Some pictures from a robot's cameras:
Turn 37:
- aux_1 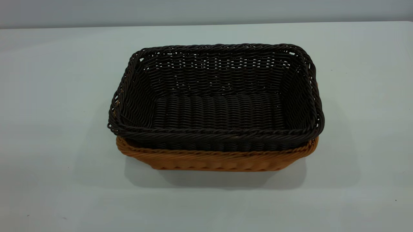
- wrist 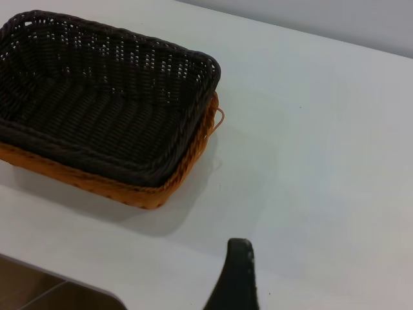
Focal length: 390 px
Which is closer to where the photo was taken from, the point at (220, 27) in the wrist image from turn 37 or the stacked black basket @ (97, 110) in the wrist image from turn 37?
The stacked black basket @ (97, 110) in the wrist image from turn 37

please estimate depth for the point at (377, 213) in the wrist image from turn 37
Roughly 54.2 cm

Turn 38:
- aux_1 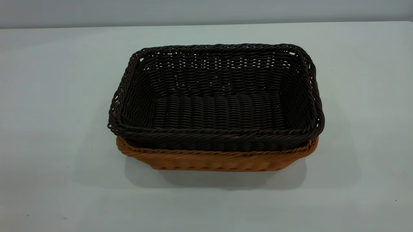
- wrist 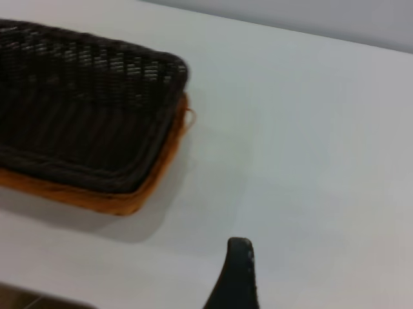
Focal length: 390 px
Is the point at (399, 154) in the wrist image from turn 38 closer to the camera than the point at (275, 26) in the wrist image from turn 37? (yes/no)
Yes

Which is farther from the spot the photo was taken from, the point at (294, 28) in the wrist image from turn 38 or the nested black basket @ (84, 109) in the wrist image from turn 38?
The point at (294, 28) in the wrist image from turn 38

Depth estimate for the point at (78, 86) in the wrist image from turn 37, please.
Roughly 61.7 cm

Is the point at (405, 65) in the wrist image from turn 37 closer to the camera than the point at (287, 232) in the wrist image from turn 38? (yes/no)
No

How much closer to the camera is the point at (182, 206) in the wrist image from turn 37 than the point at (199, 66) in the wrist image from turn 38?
15.9 cm

